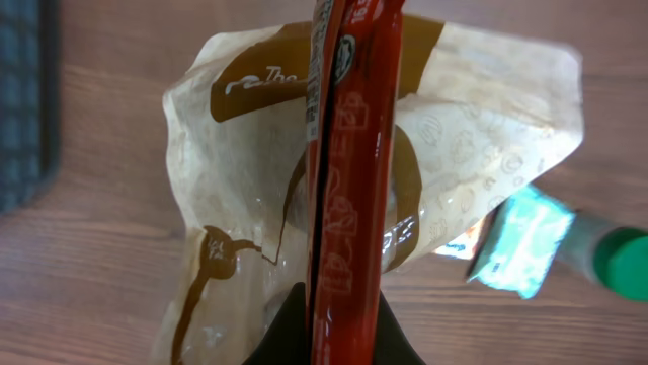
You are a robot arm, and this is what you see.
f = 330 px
the depth at the spot at pixel (539, 284)?
Along the camera's viewing axis, the spot at pixel (539, 284) is 37.8 centimetres out.
How much distance separates the camera from the spot at pixel (128, 311)?
The depth of the spot at pixel (128, 311) is 39.6 centimetres.
Quick one: the spot at pixel (624, 347) or the spot at pixel (116, 28), which is farther out from the camera?
In this photo, of the spot at pixel (116, 28) and the spot at pixel (624, 347), the more distant one is the spot at pixel (624, 347).
For this image, determine the depth of the spot at pixel (25, 248).
The camera sees the spot at pixel (25, 248) at a depth of 37.8 centimetres.
I'd like to know the distance between the spot at pixel (539, 284) and the spot at pixel (128, 311).
The estimated distance from the spot at pixel (128, 311) to the spot at pixel (539, 284) is 49.0 centimetres.
Estimate depth: the spot at pixel (166, 277).
The z-distance from the camera to the spot at pixel (166, 277) is 38.8 centimetres.
